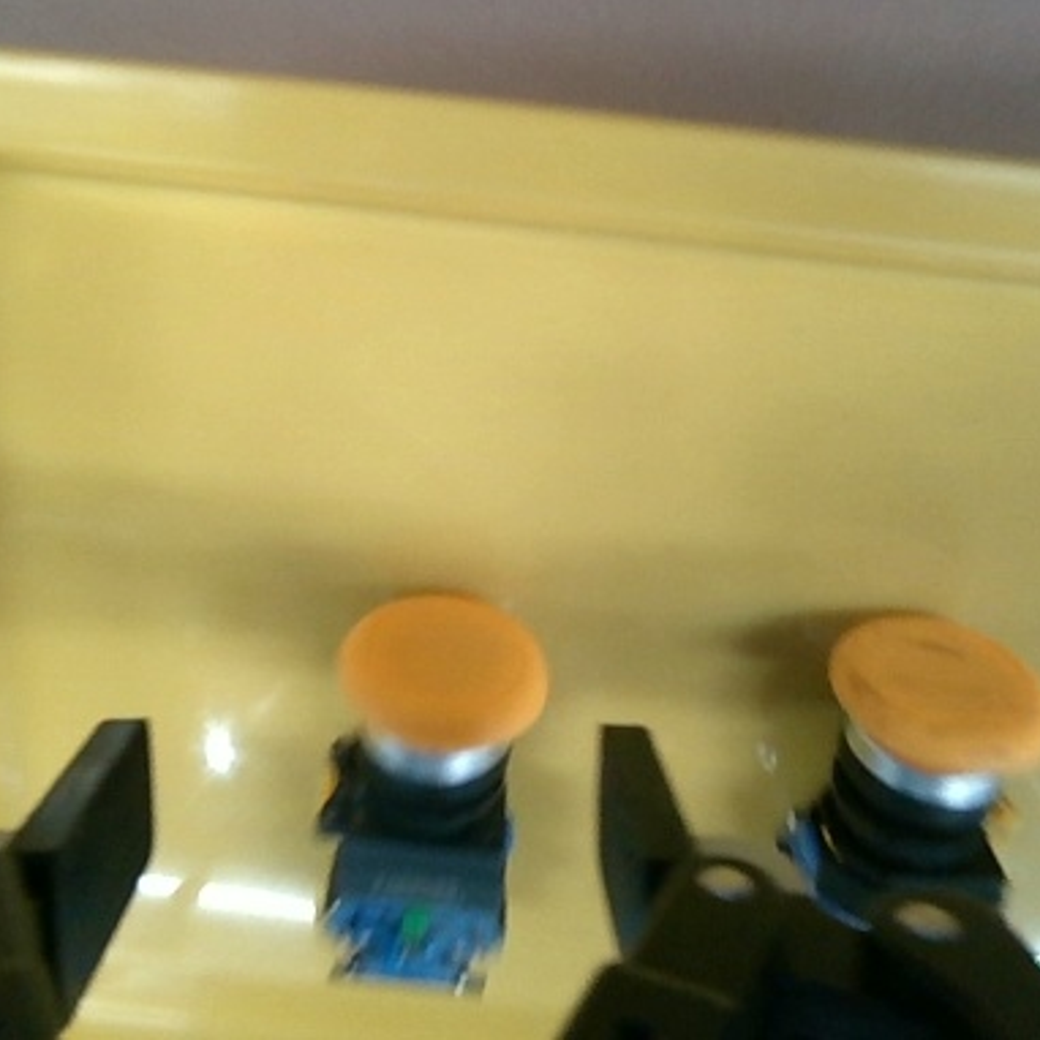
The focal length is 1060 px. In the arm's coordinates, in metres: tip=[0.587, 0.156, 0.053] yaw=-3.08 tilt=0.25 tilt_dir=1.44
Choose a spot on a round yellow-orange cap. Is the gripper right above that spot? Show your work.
Round yellow-orange cap: at (442, 673)
Going straight down, the gripper lands at: (404, 627)
Gap right in the picture ≈ 0.008 m
Gap up in the picture ≈ -0.005 m
Picture right, in the arm's axes = (cos(yaw), sin(yaw)) = (cos(-3.08), sin(-3.08)) = (-0.998, -0.062)
Picture up, in the arm's axes = (-sin(yaw), cos(yaw)) = (0.062, -0.998)
Move = gap right × picture right + gap up × picture up = 0.008 × (-0.998, -0.062) + (-0.005) × (0.062, -0.998) = (-0.008, 0.004) m
Target = tip + move = (0.587, 0.156) + (-0.008, 0.004) = (0.579, 0.160) m
Distance to move = √((-0.008)² + 0.004²) = 0.009 m
Lined up (within 0.02 m)? 0.009 < 0.02, so yes
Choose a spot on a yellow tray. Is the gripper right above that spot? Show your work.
Yellow tray: at (134, 374)
Going straight down, the gripper lands at: (404, 627)
Gap right in the picture ≈ -0.051 m
Gap up in the picture ≈ 0.047 m
Picture right, in the arm's axes = (cos(yaw), sin(yaw)) = (cos(-3.08), sin(-3.08)) = (-0.998, -0.062)
Picture up, in the arm's axes = (-sin(yaw), cos(yaw)) = (0.062, -0.998)
Move = gap right × picture right + gap up × picture up = -0.051 × (-0.998, -0.062) + 0.047 × (0.062, -0.998) = (0.054, -0.044) m
Target = tip + move = (0.587, 0.156) + (0.054, -0.044) = (0.641, 0.112) m
Distance to move = √(0.054² + (-0.044)²) = 0.070 m
Lined up (within 0.02 m)? 0.070 ≥ 0.02, so no
